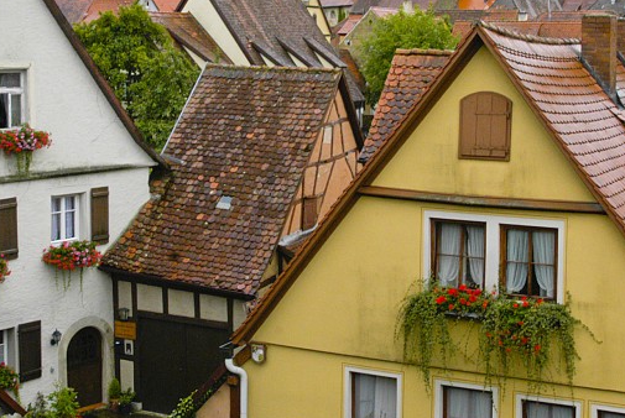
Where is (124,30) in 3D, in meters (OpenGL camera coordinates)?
(-4.47, 4.25, -26.46)

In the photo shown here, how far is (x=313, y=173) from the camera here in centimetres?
1955

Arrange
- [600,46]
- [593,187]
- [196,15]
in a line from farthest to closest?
[196,15] → [600,46] → [593,187]

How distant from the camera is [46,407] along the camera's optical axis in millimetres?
18483

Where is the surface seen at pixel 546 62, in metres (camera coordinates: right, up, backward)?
(2.82, 1.77, -13.36)

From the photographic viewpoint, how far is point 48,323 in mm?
18798

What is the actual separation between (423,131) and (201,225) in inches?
292

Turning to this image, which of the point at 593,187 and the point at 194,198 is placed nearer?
the point at 593,187

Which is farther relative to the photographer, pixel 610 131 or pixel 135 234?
pixel 135 234

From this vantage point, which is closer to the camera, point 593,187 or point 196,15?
point 593,187

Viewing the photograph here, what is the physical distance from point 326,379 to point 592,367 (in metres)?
3.18

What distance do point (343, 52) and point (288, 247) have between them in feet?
112

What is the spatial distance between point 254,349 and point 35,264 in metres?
6.23

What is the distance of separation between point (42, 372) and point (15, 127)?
404 cm

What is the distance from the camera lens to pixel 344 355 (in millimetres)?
13276

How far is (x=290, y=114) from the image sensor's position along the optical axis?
20003mm

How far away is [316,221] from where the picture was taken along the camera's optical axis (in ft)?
64.7

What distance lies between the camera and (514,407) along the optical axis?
12.4m

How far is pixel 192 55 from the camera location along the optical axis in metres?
37.2

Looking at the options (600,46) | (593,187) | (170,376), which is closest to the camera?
(593,187)

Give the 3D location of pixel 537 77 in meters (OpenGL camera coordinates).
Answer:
(2.57, 1.50, -12.65)

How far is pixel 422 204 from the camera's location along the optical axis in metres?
12.6

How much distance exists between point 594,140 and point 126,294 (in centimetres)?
967
